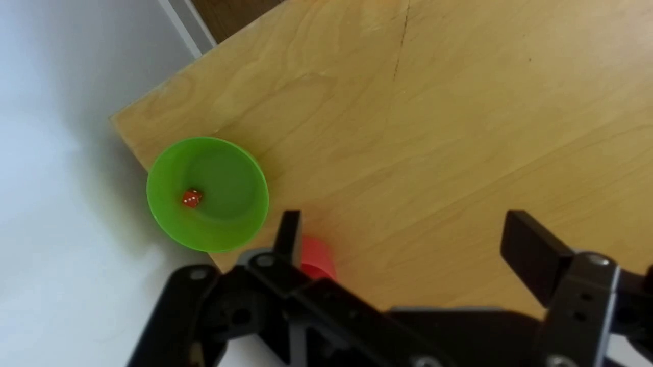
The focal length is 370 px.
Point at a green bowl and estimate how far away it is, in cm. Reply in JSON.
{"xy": [234, 230], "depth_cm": 40.4}
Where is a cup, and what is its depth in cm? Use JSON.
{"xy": [316, 255], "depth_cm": 36.8}
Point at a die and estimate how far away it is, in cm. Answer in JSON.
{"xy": [192, 198], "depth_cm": 40.3}
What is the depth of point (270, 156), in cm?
40.1
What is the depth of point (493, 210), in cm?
41.6
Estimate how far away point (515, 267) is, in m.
0.148
